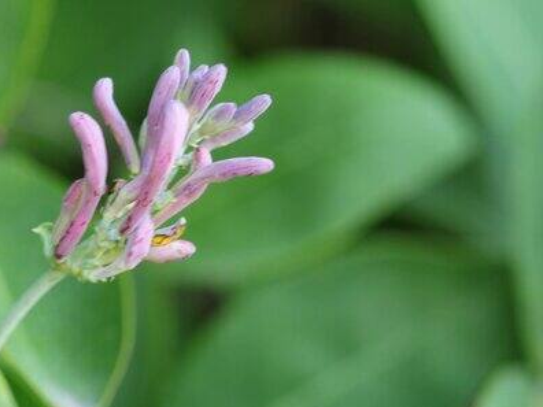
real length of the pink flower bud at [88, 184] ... 1.2 cm
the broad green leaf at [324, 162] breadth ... 2.6 cm
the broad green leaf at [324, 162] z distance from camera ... 25.5 cm
